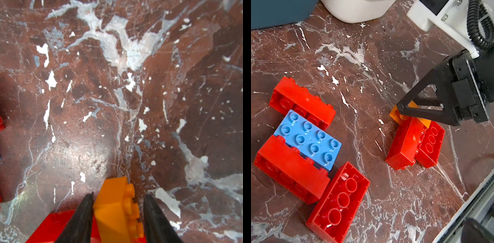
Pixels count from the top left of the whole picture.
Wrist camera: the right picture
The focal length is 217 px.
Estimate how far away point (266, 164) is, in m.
0.191
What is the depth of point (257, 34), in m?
0.265
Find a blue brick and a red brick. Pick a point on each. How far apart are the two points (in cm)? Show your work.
Blue brick: at (309, 139), depth ≈ 21.5 cm
Red brick: at (338, 201), depth ≈ 20.7 cm
Difference across the image ≈ 6.2 cm
Depth difference = 21.5 − 20.7 = 0.8 cm
Straight-line distance = √(difference across the image² + depth difference²) = √(6.2² + 0.8²) = 6.3 cm
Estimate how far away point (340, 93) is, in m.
0.288
